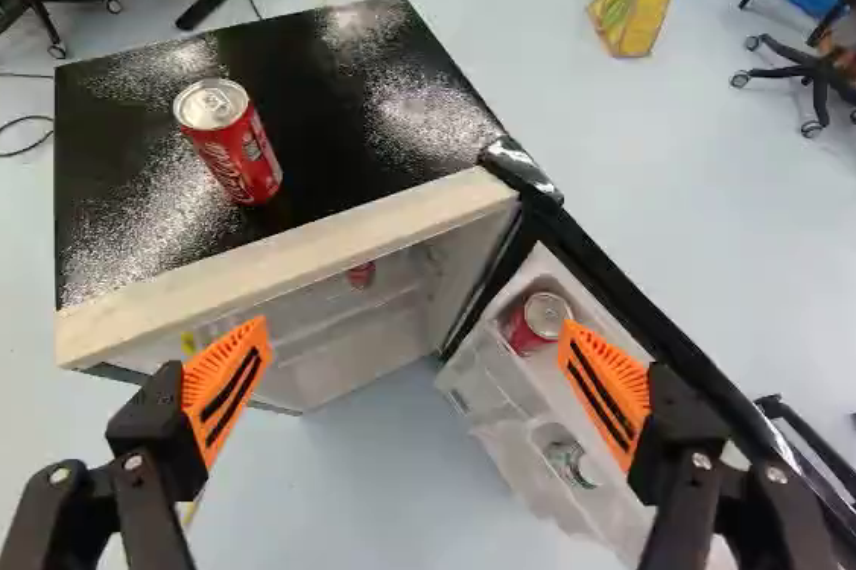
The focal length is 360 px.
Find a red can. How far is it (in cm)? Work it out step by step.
Position in the image: (228, 140)
Endpoints: (203, 160), (260, 120)
Span in the image = sqrt((260 - 203)^2 + (160 - 120)^2) = 70 px
Actual span ≈ 5.8 cm
Depth = focal length * actual span / span in the image = 360 * 5.8 / 70 = 29.8 cm
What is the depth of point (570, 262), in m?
0.376
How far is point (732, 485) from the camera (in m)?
0.102
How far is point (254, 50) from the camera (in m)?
0.474
